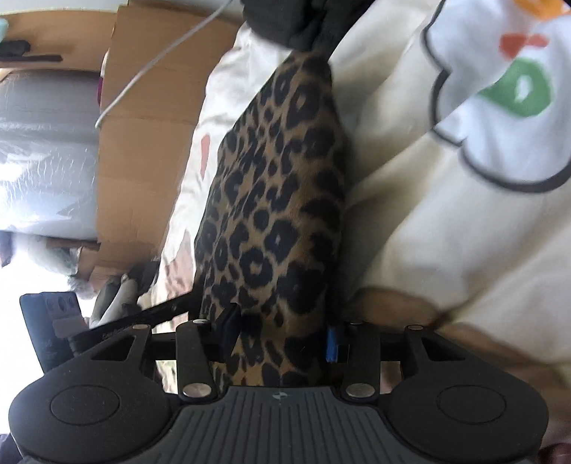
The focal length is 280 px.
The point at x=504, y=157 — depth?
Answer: I'd say 71 millimetres.
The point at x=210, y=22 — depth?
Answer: I'd say 337 millimetres.
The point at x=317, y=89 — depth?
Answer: I'd say 112 millimetres.
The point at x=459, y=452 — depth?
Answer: I'd say 32 millimetres.
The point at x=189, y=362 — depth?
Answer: I'd say 65 millimetres.
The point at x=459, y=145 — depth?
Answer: I'd say 92 millimetres.
